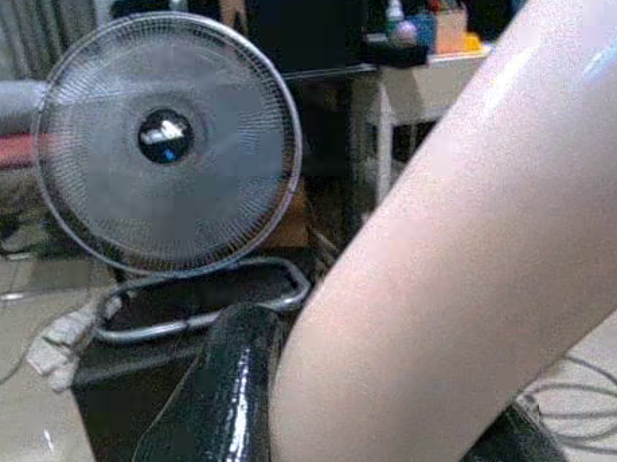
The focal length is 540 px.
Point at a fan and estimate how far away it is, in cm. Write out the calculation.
Pixel: (168, 134)
Edges: (160, 12), (174, 276)
Size in the image = √((174 - 160)² + (276 - 12)²) = 264 px
Actual size ≈ 43.0 cm
Depth = focal length × actual size / size in the image = 540 × 43.0 / 264 = 88.0 cm
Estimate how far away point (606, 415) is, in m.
1.060
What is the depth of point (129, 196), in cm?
88.8
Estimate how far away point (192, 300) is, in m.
0.984
